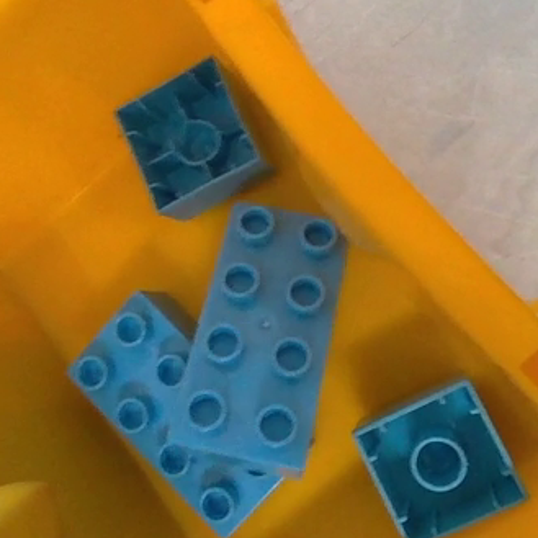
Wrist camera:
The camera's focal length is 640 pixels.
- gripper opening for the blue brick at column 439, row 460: 3 centimetres
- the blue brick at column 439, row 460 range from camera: 16 centimetres
